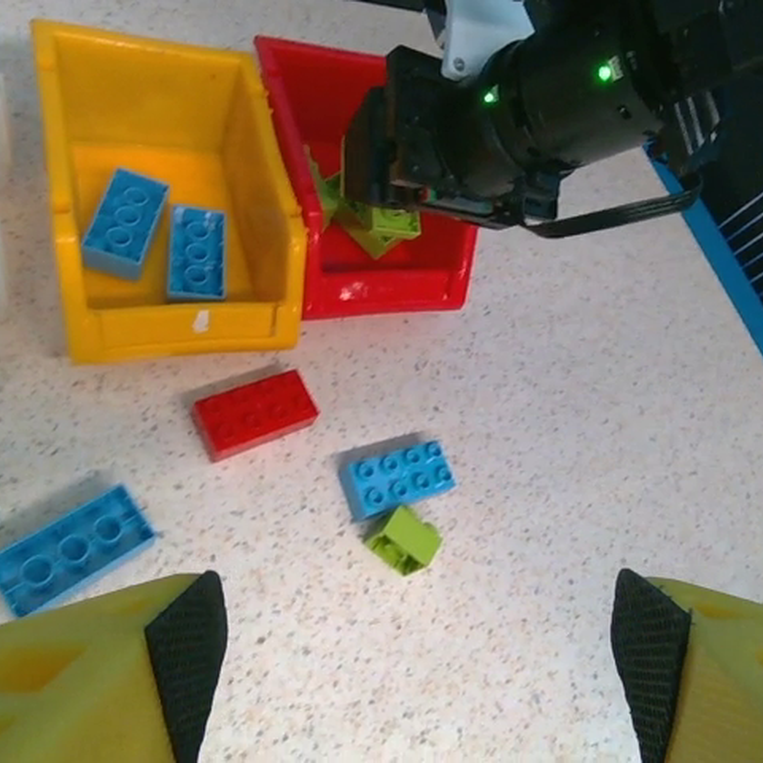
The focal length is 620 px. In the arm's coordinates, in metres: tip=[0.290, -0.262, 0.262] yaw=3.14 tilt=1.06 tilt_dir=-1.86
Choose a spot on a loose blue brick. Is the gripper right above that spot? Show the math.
Loose blue brick: pixel (399, 476)
Spot straight below the gripper: (185, 688)
Gap right in the picture ≈ 0.099 m
Gap up in the picture ≈ 0.115 m
Picture right, in the arm's axes = (cos(yaw), sin(yaw)) = (cos(3.14), sin(3.14)) = (-1.000, 0.002)
Picture up, in the arm's axes = (-sin(yaw), cos(yaw)) = (-0.002, -1.000)
Move = gap right × picture right + gap up × picture up = 0.099 × (-1.000, 0.002) + 0.115 × (-0.002, -1.000) = (-0.099, -0.115) m
Target = tip + move = (0.290, -0.262) + (-0.099, -0.115) = (0.191, -0.377) m
Distance to move = √((-0.099)² + (-0.115)²) = 0.152 m
Lined up (within 0.02 m)? 0.152 ≥ 0.02, so no
